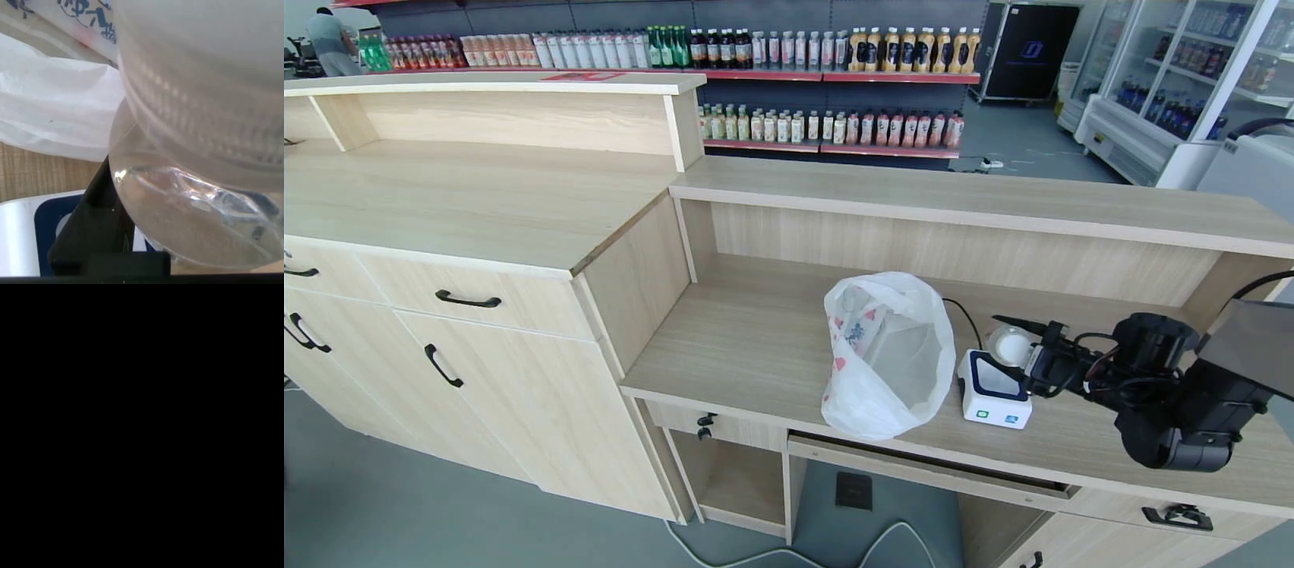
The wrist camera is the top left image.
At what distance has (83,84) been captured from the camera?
5.85 inches

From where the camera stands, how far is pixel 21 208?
0.166 meters

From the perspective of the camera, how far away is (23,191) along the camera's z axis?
225 millimetres

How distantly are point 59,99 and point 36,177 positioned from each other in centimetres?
11.1

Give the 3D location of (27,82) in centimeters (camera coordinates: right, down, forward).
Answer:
(-5.9, -3.1, 14.1)

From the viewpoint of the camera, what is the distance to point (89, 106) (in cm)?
15.6

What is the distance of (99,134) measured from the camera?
182 millimetres

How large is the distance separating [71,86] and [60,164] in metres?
0.125

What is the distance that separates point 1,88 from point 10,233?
86mm

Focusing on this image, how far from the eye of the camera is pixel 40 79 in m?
0.142

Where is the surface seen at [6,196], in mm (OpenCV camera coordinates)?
(-106, 43, 215)

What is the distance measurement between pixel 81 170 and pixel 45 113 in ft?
0.393

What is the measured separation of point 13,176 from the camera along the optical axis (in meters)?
0.224

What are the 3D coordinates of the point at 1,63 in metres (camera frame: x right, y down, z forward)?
(-0.068, -0.039, 0.134)

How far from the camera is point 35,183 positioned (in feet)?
0.764

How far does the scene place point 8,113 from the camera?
157mm
